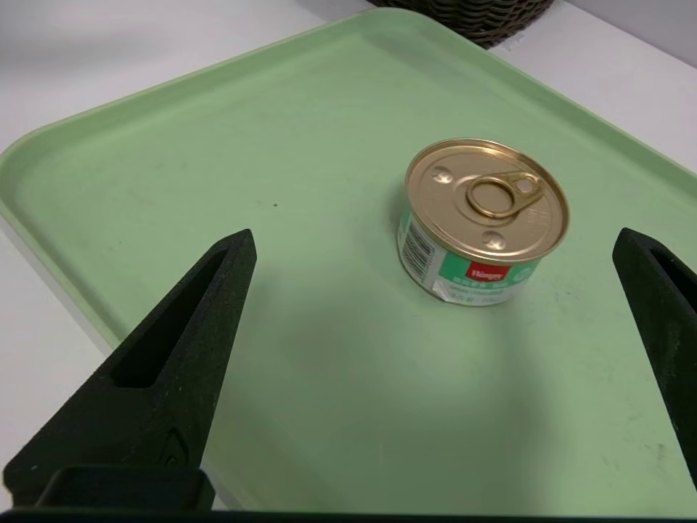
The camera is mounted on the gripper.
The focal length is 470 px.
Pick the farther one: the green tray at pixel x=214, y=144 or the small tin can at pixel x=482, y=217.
I'd go with the green tray.
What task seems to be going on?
Picking up a tin can
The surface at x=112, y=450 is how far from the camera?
Maybe 6.4cm.
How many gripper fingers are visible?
Two
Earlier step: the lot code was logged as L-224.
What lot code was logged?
L-224
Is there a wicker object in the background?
Yes, part of a dark wicker object shows at the top.
